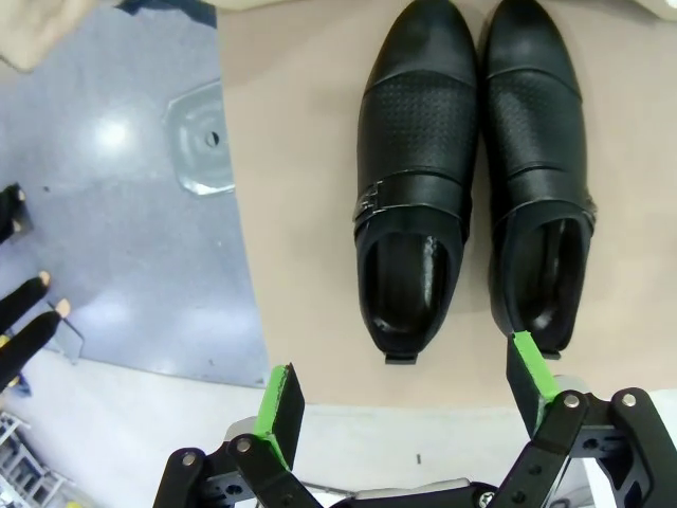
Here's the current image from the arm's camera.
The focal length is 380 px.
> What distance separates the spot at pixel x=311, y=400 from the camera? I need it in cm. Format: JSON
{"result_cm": 43.8}
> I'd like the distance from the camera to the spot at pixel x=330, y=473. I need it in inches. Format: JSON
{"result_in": 74.3}
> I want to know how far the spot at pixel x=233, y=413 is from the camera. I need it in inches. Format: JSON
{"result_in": 71.0}
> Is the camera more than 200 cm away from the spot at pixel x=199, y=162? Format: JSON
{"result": false}
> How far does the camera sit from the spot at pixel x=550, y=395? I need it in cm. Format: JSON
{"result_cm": 9.1}
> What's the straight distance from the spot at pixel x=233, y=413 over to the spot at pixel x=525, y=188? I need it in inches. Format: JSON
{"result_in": 74.9}
